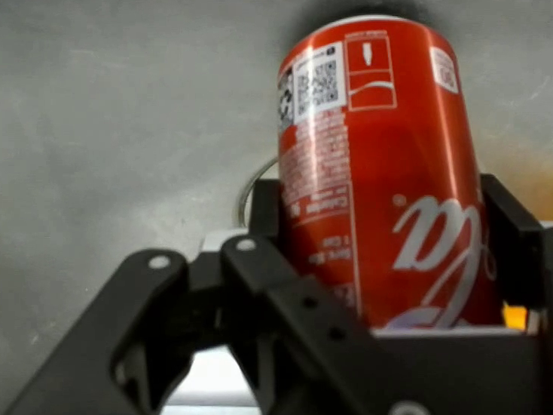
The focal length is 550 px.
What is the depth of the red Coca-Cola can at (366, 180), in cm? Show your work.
Real span ≈ 5.1 cm
Opposite edges: (281, 195), (475, 162)
Span in pixels = sqrt((475 - 281)^2 + (195 - 162)^2) = 197 px
Depth = focal length * real span / span in pixels = 550 * 5.1 / 197 = 14.2 cm
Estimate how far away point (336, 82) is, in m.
0.15
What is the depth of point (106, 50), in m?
0.18
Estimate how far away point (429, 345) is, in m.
0.09
